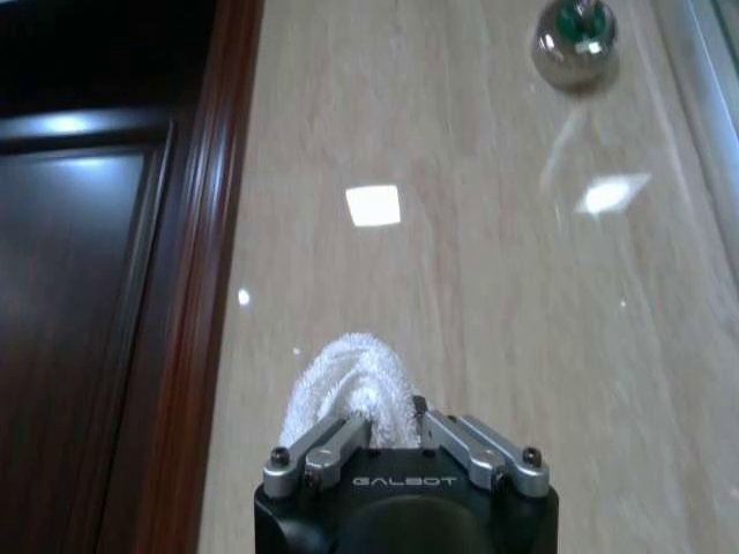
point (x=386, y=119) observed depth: 17.6 in
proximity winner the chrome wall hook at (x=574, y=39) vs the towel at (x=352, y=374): the towel
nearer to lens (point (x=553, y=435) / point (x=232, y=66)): point (x=553, y=435)
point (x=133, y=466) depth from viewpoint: 18.4 in
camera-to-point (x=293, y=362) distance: 15.2 in
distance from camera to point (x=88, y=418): 19.3 in
